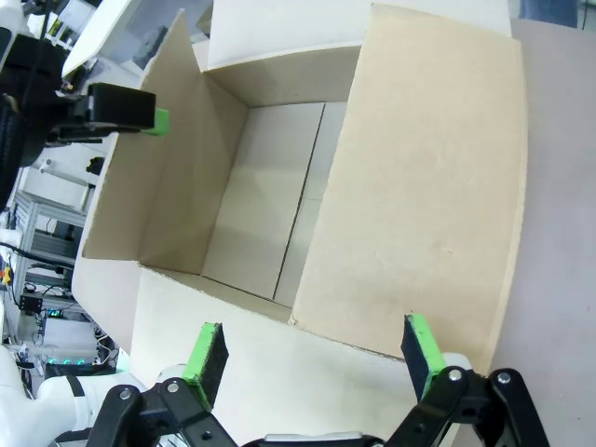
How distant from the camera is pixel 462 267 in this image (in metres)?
0.174

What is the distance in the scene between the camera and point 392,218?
18.6cm

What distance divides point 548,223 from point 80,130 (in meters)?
0.396

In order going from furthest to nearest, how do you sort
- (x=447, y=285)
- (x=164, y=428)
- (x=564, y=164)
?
(x=564, y=164) > (x=447, y=285) > (x=164, y=428)

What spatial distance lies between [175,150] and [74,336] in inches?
79.74

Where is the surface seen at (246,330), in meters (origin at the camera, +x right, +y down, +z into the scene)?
(-0.041, 0.078, 0.255)

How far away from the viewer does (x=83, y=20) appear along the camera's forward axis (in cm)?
279.7

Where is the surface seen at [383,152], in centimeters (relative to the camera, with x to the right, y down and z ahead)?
(5.0, -4.7, 19.3)

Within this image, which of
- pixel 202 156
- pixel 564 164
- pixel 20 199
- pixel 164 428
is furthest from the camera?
pixel 20 199

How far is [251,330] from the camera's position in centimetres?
25.1

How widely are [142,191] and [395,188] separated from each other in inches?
10.33

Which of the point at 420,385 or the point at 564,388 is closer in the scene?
the point at 420,385

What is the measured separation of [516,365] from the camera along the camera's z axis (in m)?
0.232

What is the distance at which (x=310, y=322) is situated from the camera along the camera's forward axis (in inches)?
7.41

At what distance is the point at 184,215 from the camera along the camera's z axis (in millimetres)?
393

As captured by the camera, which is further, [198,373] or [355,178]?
[355,178]

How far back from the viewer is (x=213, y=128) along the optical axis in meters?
0.404

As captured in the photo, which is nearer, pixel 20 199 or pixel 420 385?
pixel 420 385

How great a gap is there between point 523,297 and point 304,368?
19.6 centimetres

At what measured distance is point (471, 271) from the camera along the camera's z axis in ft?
0.564

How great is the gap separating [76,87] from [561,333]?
471.6 centimetres

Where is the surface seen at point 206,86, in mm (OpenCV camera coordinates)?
(-114, -178, 377)

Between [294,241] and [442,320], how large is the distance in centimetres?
21.5
